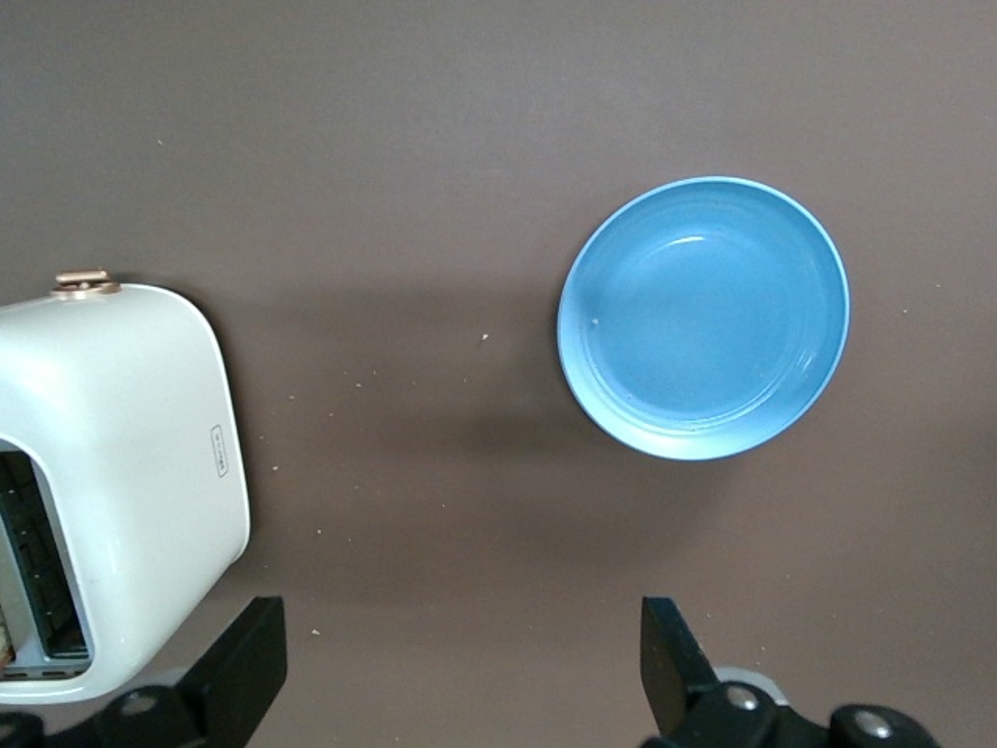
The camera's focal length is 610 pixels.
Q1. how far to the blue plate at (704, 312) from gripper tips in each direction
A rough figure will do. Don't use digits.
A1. Right fifteen centimetres / up nine centimetres / forward twenty-seven centimetres

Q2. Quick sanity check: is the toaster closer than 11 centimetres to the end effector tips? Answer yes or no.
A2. No

